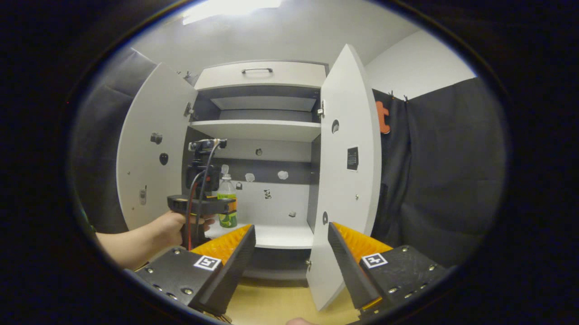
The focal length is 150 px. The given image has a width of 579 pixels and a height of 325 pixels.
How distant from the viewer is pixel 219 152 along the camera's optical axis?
68.3 cm

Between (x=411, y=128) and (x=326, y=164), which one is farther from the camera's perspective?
(x=411, y=128)

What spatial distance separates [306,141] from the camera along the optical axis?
0.678m

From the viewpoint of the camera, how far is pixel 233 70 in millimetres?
417

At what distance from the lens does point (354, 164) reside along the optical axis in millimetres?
217

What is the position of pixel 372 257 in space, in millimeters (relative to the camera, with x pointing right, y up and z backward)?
(52, -66, -64)

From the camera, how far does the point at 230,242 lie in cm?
10.1

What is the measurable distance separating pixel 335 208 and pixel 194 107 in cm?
57.8

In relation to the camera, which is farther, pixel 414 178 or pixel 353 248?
pixel 414 178

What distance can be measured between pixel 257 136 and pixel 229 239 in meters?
0.557

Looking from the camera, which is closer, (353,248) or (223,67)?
(353,248)

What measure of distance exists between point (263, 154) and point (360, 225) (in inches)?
23.50

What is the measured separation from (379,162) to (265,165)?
0.584 metres

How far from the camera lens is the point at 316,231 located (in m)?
0.391

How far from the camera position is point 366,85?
171 millimetres

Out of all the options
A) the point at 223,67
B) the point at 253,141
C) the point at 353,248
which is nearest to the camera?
the point at 353,248

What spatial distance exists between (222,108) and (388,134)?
1.072m

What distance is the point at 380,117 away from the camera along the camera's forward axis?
32.74 inches

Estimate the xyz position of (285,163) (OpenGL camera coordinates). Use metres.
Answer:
(-0.024, 0.013, -0.703)

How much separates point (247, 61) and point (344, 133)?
21.00 inches

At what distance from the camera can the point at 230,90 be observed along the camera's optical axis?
44.1 cm

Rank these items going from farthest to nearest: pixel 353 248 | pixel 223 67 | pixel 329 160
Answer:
pixel 223 67
pixel 329 160
pixel 353 248

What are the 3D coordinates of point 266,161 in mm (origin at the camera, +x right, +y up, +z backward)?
(-117, 25, -698)
